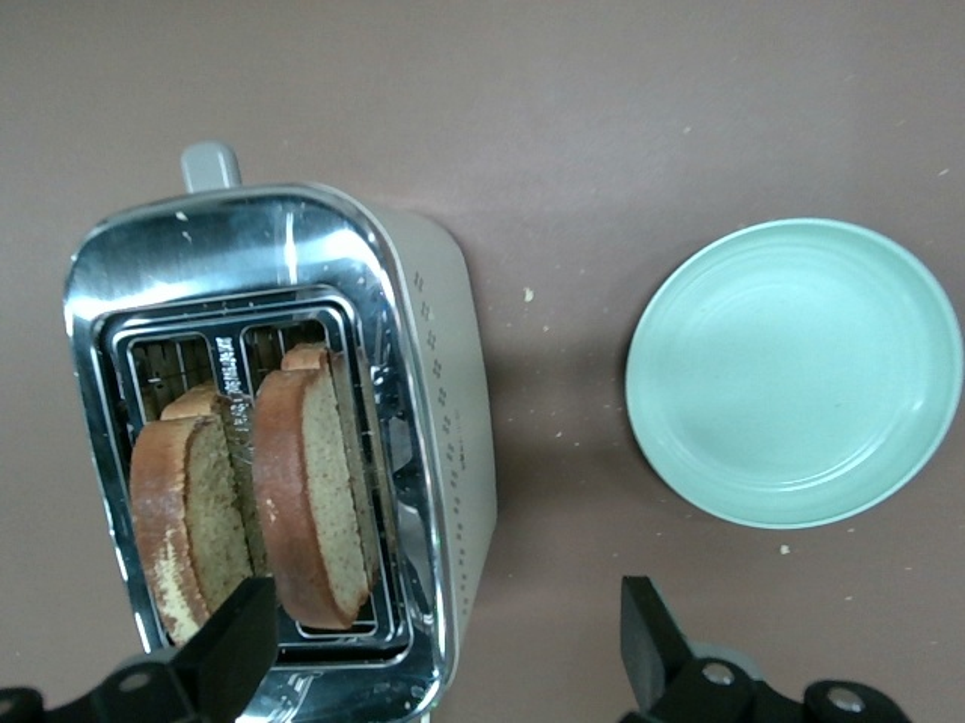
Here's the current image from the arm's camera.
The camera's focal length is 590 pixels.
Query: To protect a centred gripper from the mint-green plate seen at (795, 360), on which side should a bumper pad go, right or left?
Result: Right
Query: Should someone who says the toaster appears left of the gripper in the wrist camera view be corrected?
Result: No
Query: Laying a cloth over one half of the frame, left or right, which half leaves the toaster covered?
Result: Left
